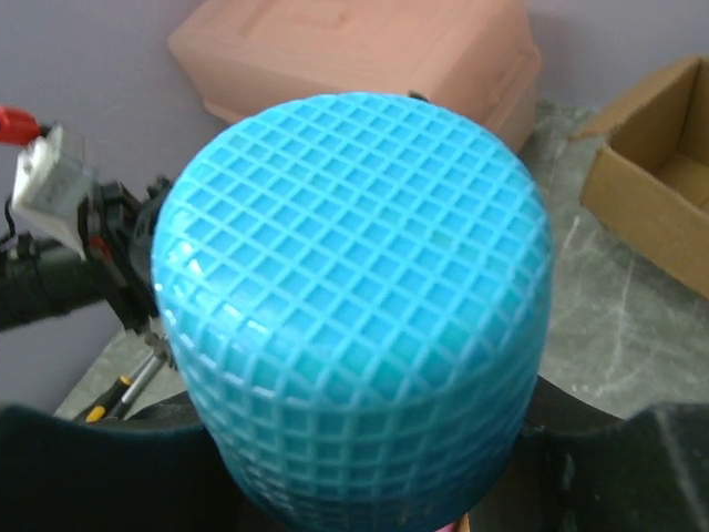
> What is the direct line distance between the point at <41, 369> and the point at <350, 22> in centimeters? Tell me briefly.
They're about 59.8 cm apart.
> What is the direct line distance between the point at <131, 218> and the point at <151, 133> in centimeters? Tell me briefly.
They're about 38.1 cm apart.
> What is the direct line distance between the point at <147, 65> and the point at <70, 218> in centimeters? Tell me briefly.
They're about 42.1 cm apart.
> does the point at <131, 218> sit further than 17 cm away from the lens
yes
